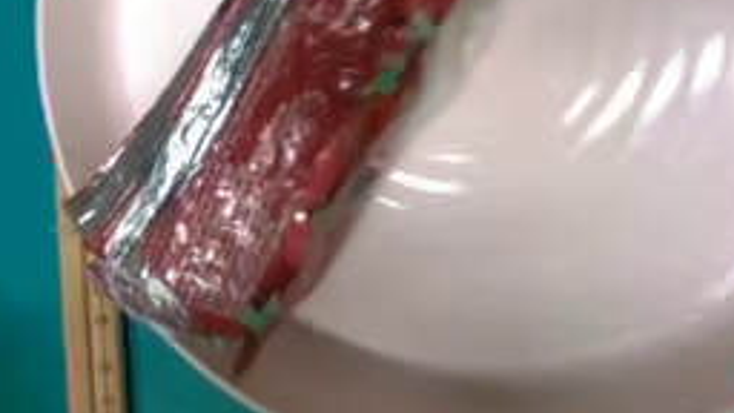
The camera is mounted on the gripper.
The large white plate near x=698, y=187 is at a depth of 19.9 cm.
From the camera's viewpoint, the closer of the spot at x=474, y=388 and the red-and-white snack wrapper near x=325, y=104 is the red-and-white snack wrapper near x=325, y=104.
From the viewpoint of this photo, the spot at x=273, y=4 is 15.9 cm away.
